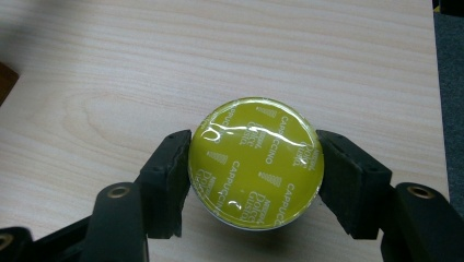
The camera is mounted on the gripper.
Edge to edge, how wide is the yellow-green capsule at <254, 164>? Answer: Roughly 4.9 cm.
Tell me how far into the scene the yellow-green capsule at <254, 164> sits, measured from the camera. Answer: Roughly 8.5 cm.
